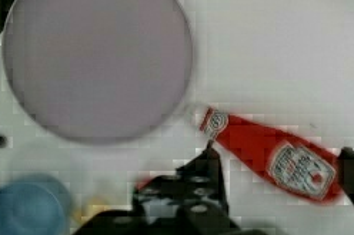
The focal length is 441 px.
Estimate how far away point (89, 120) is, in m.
0.595
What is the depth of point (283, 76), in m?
0.605
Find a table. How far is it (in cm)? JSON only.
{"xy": [314, 26], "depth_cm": 60.9}
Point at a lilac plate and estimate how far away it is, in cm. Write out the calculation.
Location: (99, 49)
Edge pixels: (1, 49), (193, 49)
Apparent size = 193 - 1 = 192 px
Actual size: about 25.5 cm
Distance from the camera = focal length * actual size / apparent size = 441 * 25.5 / 192 = 58.6 cm
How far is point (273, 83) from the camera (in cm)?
60.4
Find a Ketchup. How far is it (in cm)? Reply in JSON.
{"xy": [273, 155], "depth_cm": 57.3}
